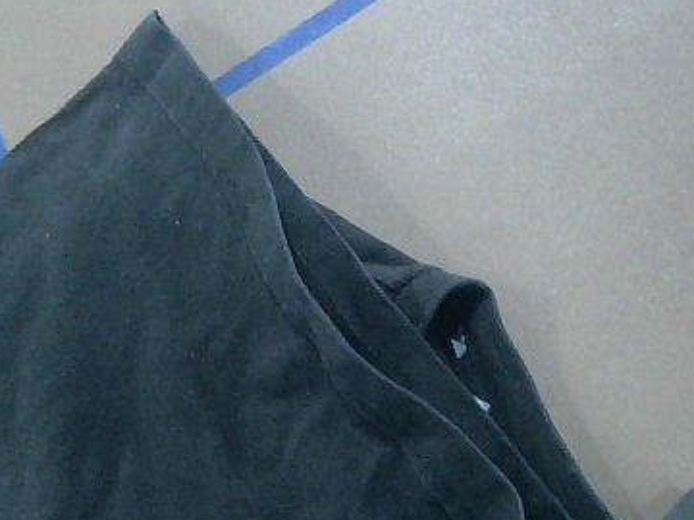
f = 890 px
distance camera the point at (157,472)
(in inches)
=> 11.9 in
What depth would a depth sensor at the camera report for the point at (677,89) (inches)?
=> 12.1 in
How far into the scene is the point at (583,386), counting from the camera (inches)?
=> 11.2 in
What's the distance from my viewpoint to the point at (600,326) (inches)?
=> 11.3 in
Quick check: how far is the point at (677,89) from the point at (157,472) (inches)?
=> 8.7 in
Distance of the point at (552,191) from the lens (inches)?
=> 12.1 in
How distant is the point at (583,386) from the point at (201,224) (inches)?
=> 5.9 in
